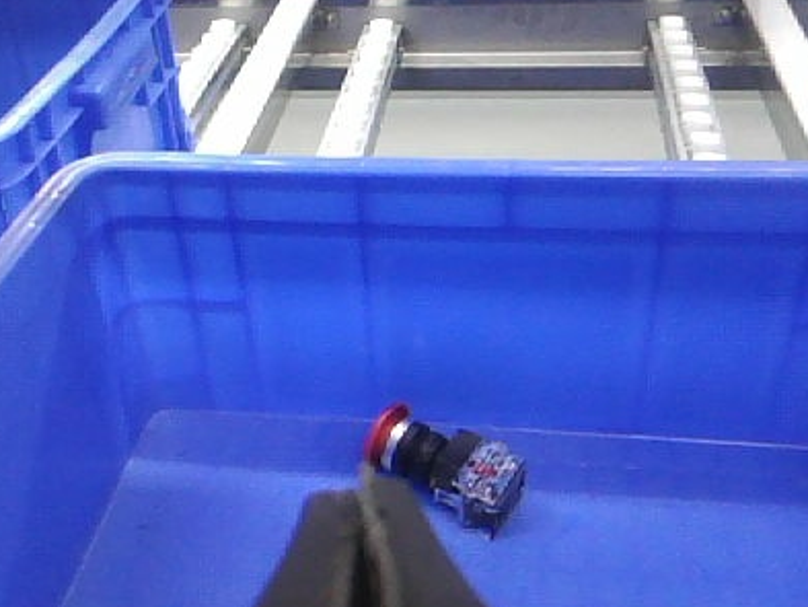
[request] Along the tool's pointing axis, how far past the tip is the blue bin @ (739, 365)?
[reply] Approximately 35.6 centimetres.
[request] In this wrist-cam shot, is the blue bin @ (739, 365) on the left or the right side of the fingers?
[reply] Right.
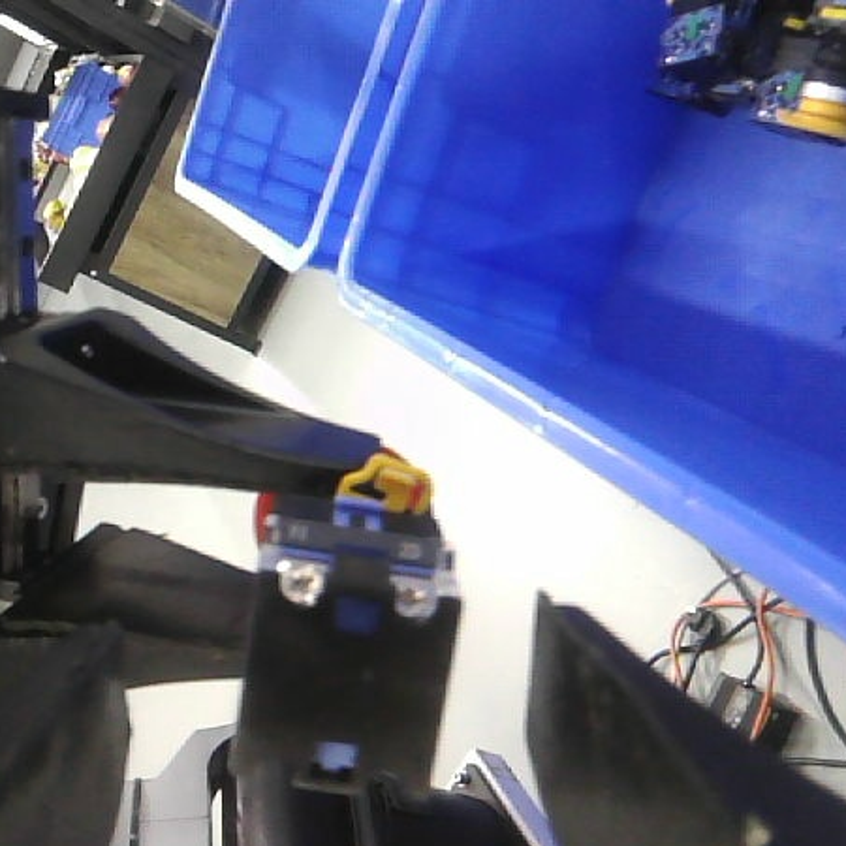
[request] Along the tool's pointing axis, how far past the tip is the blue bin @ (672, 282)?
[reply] Approximately 39.2 centimetres.
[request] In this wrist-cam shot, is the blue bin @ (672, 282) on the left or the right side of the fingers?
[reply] Right.
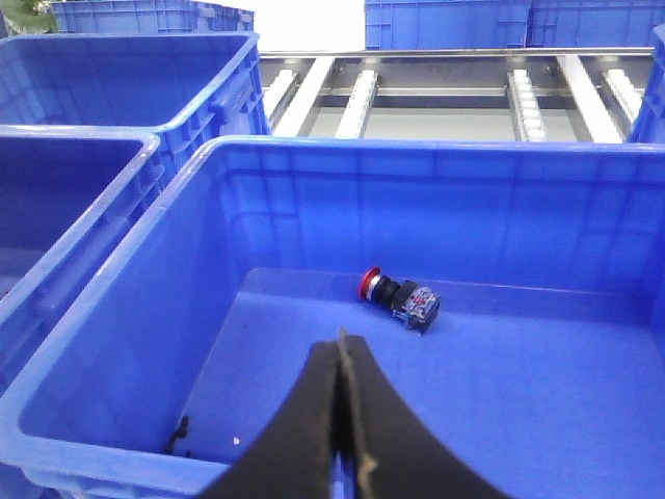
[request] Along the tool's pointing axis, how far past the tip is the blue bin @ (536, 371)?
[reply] Approximately 27.9 centimetres.
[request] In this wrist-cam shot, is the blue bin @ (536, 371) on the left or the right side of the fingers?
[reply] Right.
